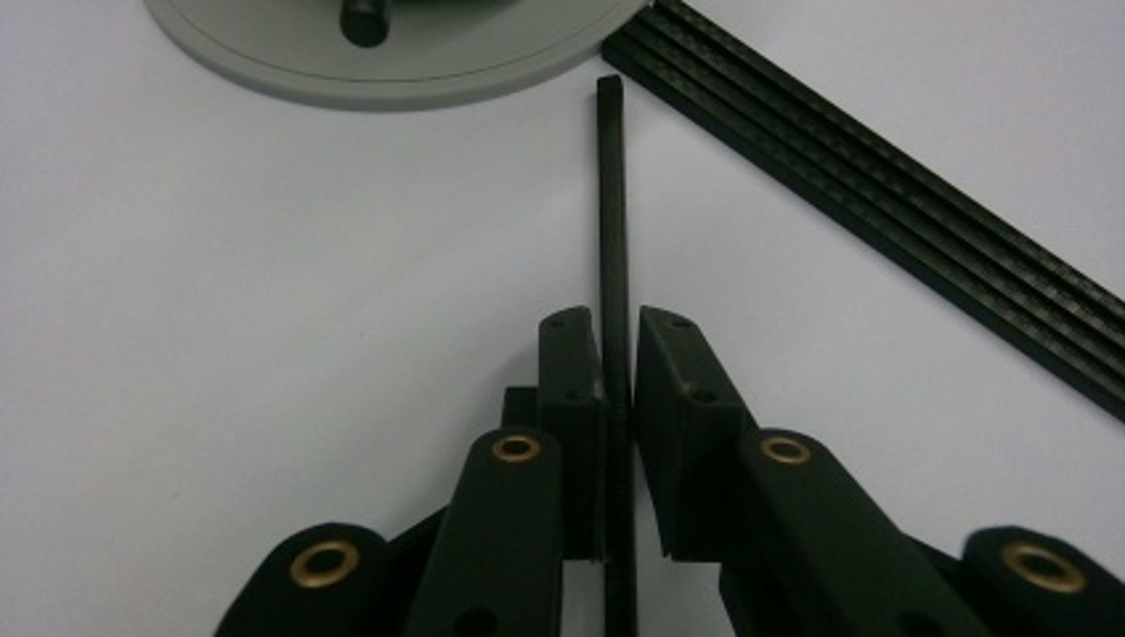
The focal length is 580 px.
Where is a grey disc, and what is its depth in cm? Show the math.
Pixel: (470, 49)
Edges: (192, 54), (590, 54)
Apparent span = 590 - 192 = 398 px
Physical span: about 10.1 cm
Distance from the camera = focal length * physical span / apparent span = 580 * 10.1 / 398 = 14.7 cm
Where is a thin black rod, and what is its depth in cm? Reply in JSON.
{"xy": [611, 128], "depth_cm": 13.6}
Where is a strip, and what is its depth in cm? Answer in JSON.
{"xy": [1052, 311], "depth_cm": 11.9}
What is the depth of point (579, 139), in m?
0.140
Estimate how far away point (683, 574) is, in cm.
9.2
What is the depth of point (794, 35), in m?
0.157
